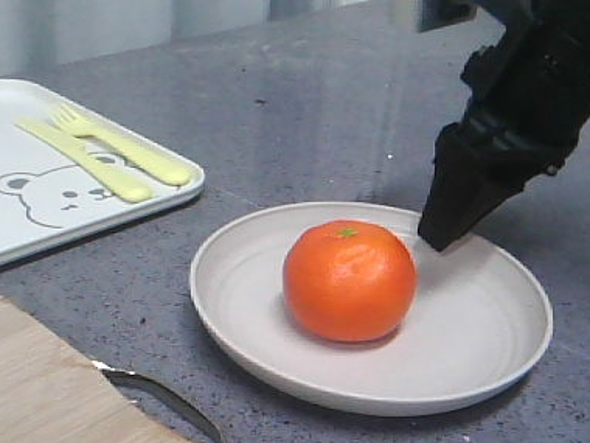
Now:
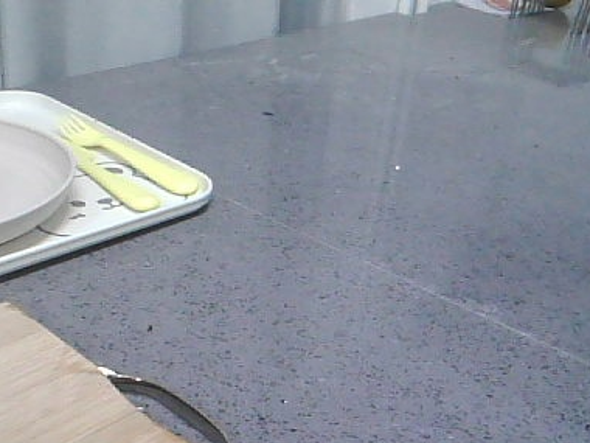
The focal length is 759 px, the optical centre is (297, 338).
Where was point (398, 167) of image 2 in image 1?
[390, 155]
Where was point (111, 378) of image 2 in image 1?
[104, 372]
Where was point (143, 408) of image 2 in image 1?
[137, 401]
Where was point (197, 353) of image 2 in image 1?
[191, 346]
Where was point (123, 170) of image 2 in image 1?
[115, 160]
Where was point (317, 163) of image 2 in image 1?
[309, 152]
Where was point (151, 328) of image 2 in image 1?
[144, 321]
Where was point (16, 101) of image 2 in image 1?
[6, 90]
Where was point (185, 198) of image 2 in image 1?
[177, 188]
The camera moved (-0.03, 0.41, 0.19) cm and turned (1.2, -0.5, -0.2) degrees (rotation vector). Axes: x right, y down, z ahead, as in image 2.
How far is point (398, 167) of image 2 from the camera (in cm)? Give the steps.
Same point in image 1: (390, 155)
Lens distortion: small
With the camera's turn undone = (390, 155) rotated by (-1.2, 0.5, 0.2) degrees = (397, 172)
Disparity in y = 172 - 167 = 5 px, too small to triangulate
Estimated depth ≈ 64.7 cm
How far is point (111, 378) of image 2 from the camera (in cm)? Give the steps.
Same point in image 1: (104, 372)
Lens distortion: small
With the camera's turn undone = (104, 372) rotated by (-1.2, 0.5, 0.2) degrees = (111, 387)
Disparity in y = 387 - 378 = 9 px, too small to triangulate
Estimated depth ≈ 36.5 cm
